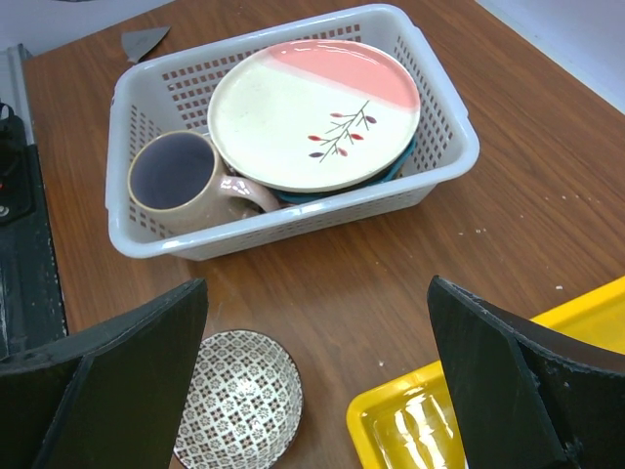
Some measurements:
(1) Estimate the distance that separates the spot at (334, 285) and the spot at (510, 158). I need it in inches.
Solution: 10.3 inches
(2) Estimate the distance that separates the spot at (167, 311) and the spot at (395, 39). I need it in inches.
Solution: 17.5 inches
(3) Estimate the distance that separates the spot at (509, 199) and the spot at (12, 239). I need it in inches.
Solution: 23.9 inches
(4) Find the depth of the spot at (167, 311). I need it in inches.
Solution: 4.4 inches
